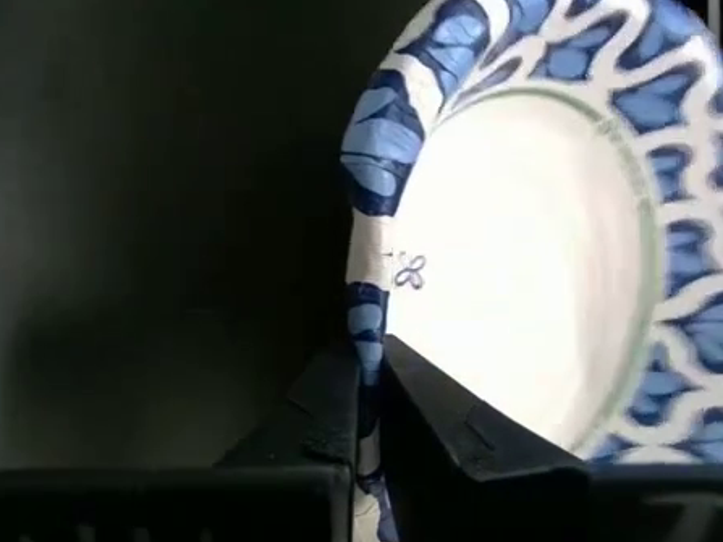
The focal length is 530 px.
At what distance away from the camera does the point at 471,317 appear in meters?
0.16

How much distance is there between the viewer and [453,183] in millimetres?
151

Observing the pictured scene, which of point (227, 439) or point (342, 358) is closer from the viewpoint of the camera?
point (342, 358)

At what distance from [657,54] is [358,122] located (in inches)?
4.29

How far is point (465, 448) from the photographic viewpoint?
0.06 metres

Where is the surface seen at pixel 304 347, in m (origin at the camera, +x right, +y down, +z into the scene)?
(-0.020, 0.026, 0.181)

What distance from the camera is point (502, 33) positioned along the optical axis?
0.12 m

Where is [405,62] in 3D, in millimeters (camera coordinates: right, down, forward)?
(8, -41, 104)

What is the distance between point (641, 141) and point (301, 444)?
0.530ft

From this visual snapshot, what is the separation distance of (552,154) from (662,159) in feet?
0.13

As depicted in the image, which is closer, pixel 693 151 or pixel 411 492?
pixel 411 492

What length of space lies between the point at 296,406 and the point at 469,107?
4.11 inches

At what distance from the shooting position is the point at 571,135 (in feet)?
0.55

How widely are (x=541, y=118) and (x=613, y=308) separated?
0.07 m

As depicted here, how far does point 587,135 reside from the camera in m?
0.17

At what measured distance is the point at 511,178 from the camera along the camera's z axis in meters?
0.16

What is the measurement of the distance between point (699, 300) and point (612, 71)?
0.08 metres

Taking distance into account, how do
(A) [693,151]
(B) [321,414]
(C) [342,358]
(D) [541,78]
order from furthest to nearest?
(A) [693,151] > (D) [541,78] > (C) [342,358] > (B) [321,414]

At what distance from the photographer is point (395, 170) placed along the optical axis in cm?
9.7

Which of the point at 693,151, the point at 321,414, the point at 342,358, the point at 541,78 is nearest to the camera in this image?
the point at 321,414

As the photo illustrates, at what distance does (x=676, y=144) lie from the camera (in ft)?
0.57

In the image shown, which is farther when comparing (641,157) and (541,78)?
(641,157)

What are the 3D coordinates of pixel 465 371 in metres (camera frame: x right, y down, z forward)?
(0.031, 0.030, 0.161)
